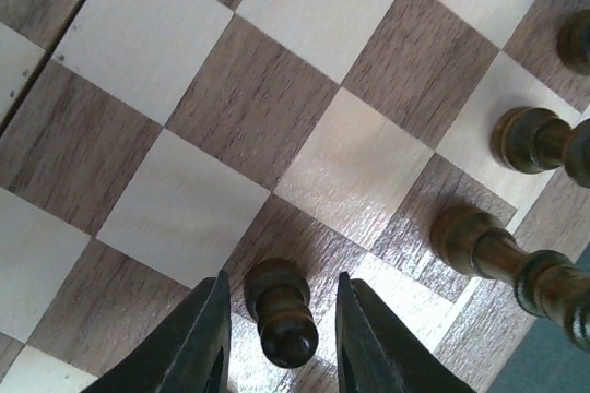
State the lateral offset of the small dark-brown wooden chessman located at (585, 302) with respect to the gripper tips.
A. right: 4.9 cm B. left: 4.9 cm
A
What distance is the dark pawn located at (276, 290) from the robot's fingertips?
0.4 cm
